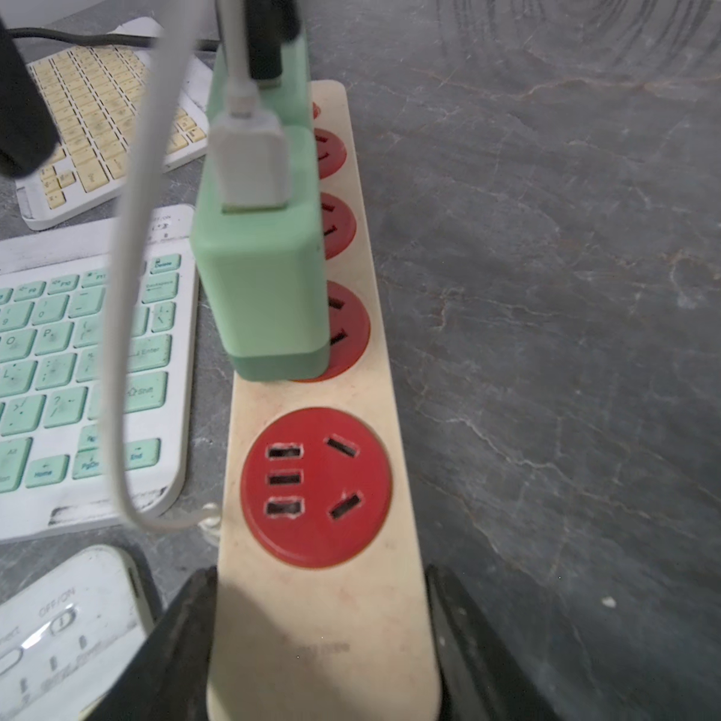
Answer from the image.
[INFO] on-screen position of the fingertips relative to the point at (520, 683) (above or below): Above.
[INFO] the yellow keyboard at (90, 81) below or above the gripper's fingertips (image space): Above.
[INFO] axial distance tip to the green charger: 13 mm.
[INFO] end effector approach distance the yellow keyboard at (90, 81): 312 mm.
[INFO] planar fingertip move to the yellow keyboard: Left: 185 mm, up: 129 mm.
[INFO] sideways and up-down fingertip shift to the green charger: Left: 12 mm, up: 71 mm.
